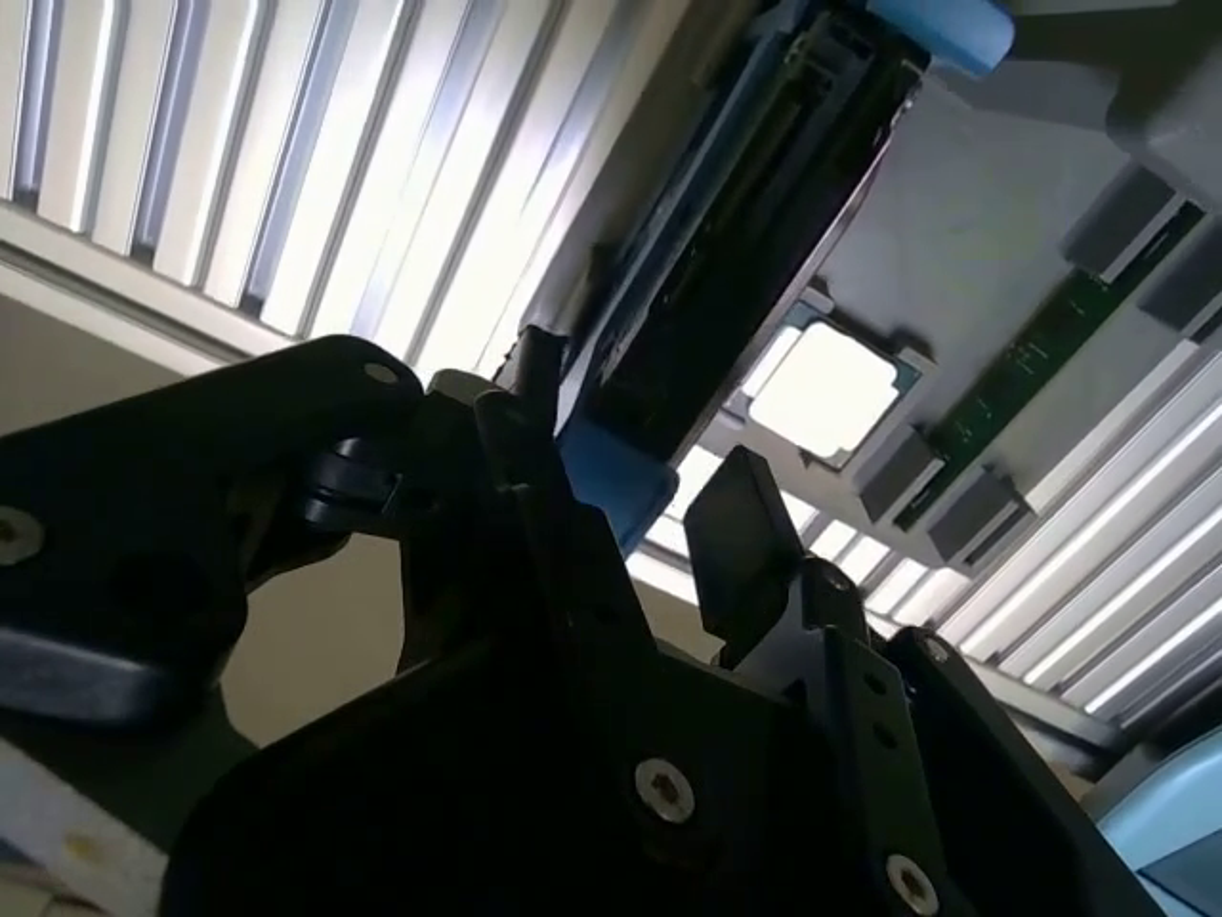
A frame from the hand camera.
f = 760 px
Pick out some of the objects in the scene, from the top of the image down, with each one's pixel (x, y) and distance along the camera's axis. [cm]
green circuit board: [1085, 302]; 24.5 cm
light blue plastic object: [1179, 805]; 33.8 cm

